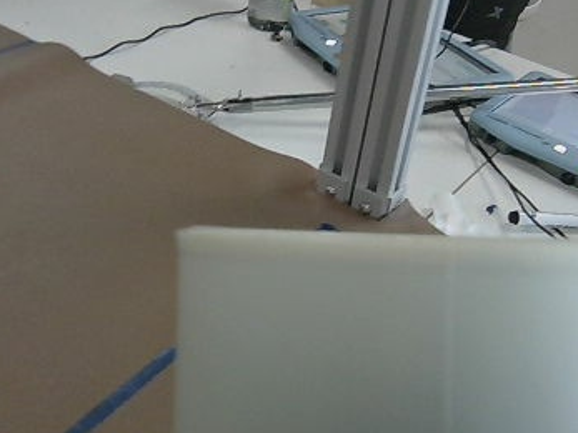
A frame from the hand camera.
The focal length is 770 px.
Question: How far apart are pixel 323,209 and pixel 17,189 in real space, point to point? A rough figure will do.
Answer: ~23 cm

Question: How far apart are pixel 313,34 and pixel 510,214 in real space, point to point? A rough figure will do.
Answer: ~44 cm

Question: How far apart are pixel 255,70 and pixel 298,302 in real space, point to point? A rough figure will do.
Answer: ~95 cm

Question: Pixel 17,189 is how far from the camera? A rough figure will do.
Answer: About 59 cm.

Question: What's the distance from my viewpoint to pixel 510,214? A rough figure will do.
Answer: Close to 82 cm.

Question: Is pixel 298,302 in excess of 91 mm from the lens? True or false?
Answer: True.

